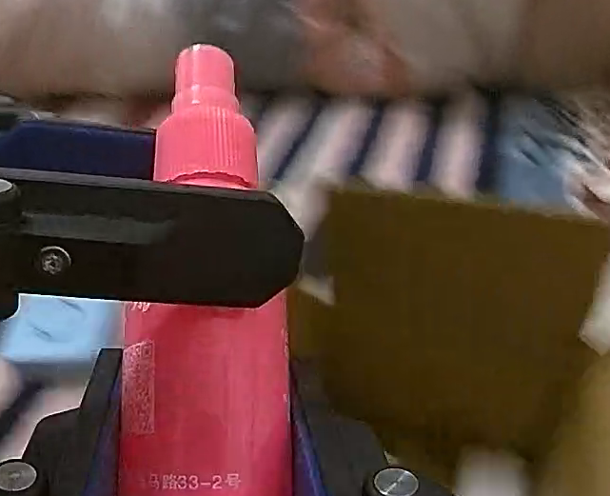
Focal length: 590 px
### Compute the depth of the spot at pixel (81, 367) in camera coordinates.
37.4 centimeters

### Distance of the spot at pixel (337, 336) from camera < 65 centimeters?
Yes

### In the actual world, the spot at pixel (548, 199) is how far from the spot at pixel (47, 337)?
43.1 centimeters

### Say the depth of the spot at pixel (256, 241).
8.5 centimeters

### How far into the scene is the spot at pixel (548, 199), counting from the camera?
49.7 centimeters

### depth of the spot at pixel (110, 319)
39.6 centimeters

